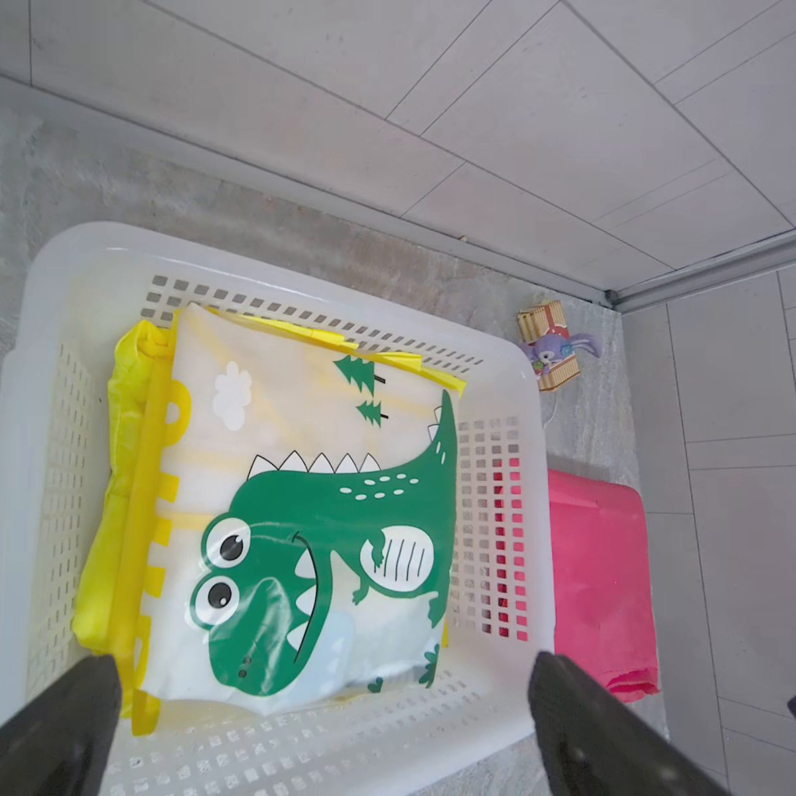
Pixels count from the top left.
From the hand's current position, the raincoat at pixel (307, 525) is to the left.
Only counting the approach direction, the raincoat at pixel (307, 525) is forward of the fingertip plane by 13.4 centimetres.
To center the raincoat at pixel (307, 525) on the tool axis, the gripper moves 1.4 centimetres to the left and 7.9 centimetres down.
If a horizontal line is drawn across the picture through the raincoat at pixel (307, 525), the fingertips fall below it.
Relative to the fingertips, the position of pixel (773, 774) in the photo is lower.
